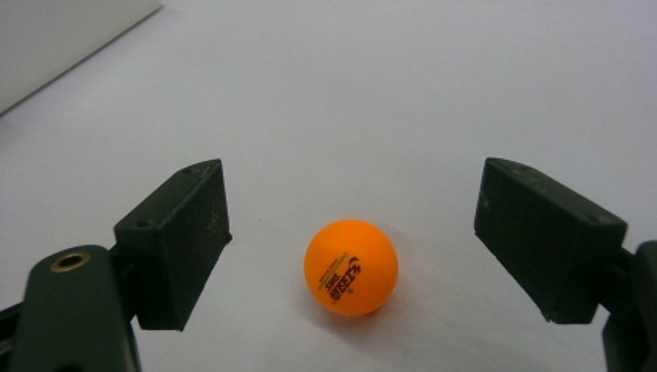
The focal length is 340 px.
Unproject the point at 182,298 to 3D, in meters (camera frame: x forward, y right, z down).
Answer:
(0.073, -0.032, 0.025)

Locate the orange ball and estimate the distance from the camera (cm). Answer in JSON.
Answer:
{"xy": [350, 268], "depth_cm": 12.9}

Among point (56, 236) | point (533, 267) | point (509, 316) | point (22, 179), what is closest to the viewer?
point (533, 267)

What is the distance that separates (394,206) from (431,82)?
0.110 m

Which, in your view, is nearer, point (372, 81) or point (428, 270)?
point (428, 270)

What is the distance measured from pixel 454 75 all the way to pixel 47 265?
9.73 inches

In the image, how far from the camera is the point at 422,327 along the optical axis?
14.0cm

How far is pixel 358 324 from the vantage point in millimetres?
146

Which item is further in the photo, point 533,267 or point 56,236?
point 56,236

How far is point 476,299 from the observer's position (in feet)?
0.471

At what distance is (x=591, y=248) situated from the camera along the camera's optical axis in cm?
6.9

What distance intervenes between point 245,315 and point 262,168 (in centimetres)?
9.3

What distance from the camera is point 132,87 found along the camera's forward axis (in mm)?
313

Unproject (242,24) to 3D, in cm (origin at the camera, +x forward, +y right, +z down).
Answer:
(35.5, -9.0, -17.1)

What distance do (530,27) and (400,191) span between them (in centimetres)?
18.6

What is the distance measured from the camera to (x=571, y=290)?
2.84 inches

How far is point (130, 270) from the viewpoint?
0.067 metres

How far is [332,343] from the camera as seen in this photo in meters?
0.143
